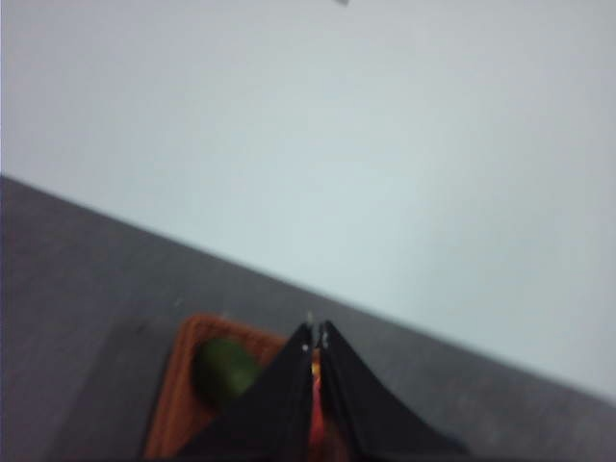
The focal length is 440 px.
[request] Report the depth value at the point at <13, 119>. I need it in inches.
[reply] Roughly 25.6 in from the viewpoint.
[request] Give the 3D distance separating the point at <13, 119> and the point at <388, 155>. I need it in inches.
[reply] Close to 23.0 in.
[request] I'd like the distance from the camera to the point at <498, 294>. I need it in inches.
[reply] Looks like 35.1 in.
[request] What's the range from the camera to the point at <289, 295> in inches?
[reply] Looks like 29.8 in.
[request] Camera distance of the point at <22, 139> in inches?
[reply] 26.1 in or so.
[request] how far away is the point at <388, 155> from the camera in this shot
I need it in inches.
[reply] Estimated at 29.8 in.
